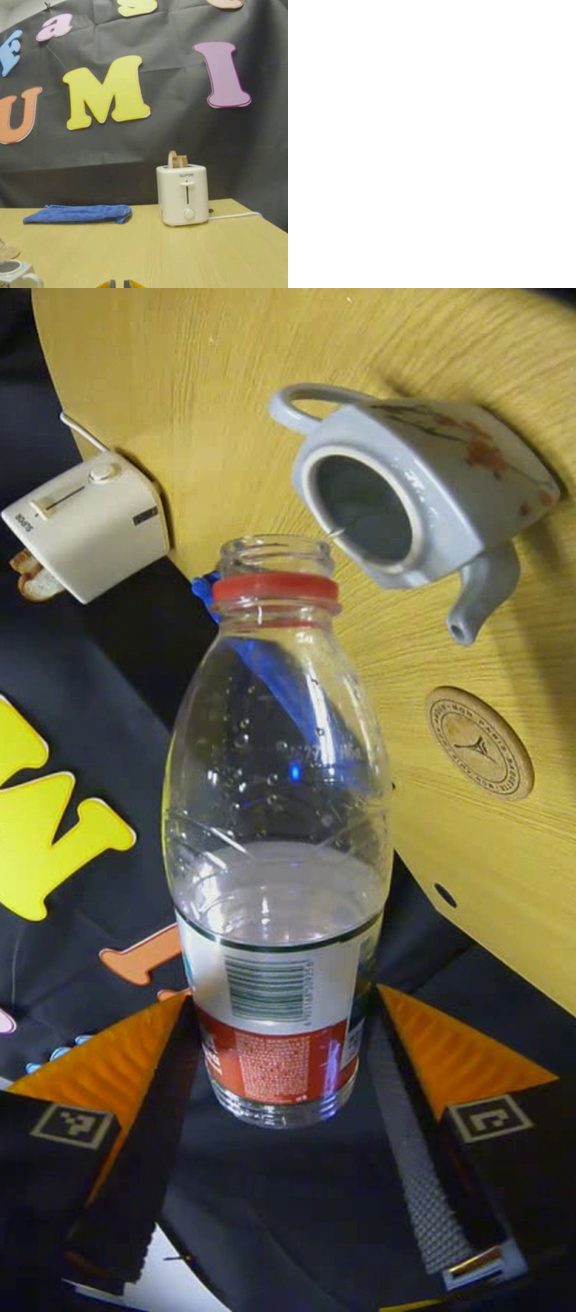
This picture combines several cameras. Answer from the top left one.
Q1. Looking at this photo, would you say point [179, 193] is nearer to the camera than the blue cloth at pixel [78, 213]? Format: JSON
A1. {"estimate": true}

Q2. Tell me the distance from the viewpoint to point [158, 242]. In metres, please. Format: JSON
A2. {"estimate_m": 0.420}

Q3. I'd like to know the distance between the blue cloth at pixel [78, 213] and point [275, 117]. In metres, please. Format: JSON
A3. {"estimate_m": 0.775}

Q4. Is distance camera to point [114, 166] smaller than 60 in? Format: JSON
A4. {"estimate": true}

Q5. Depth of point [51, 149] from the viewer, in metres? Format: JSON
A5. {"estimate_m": 0.872}

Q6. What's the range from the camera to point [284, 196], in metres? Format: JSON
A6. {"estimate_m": 0.636}

